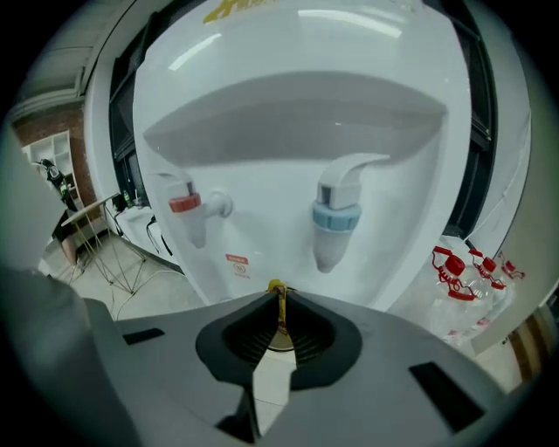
How far from the camera would you say the red tap at x=187, y=206 is? Give it in inches.
3.6in
what depth is the point at x=279, y=172 at
Give it in inches.
4.3in
Under 4in from the camera, the blue tap at x=336, y=219? (yes/no)
Yes
Give the depth of the point at x=359, y=257 relative to the camera. Give it in inches.
5.0in
closer to camera: the point at x=249, y=174 or the point at x=390, y=159?
The point at x=390, y=159
Camera-wise, the point at x=307, y=104 or the point at x=397, y=269, which is closer?
The point at x=307, y=104
How far is the point at x=292, y=142 from me, looking through this camera? Give it in inches.
3.6in
